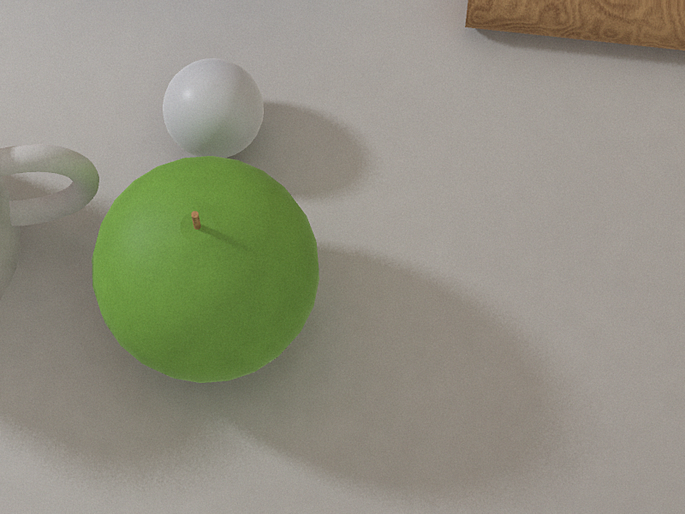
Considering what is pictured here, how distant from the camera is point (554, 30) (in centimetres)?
68.9

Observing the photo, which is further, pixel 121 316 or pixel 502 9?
pixel 502 9

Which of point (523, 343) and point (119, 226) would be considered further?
point (523, 343)

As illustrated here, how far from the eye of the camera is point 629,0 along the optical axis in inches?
26.83

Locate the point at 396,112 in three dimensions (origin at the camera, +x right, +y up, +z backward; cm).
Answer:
(2.2, 5.9, -69.1)

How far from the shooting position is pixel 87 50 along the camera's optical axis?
0.703m

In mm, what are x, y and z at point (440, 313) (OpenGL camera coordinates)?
(38, -22, -656)

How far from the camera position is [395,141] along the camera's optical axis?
686 mm

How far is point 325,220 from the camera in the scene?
672mm

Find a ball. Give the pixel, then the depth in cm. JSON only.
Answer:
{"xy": [213, 108], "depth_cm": 64.9}

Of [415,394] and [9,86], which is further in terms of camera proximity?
[9,86]

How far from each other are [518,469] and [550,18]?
185 mm

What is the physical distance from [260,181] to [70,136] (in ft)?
0.381

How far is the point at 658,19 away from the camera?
680mm

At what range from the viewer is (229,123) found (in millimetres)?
652

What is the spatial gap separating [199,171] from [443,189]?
0.118 m

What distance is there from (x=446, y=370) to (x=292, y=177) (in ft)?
0.333

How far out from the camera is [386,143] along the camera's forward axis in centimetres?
68.5
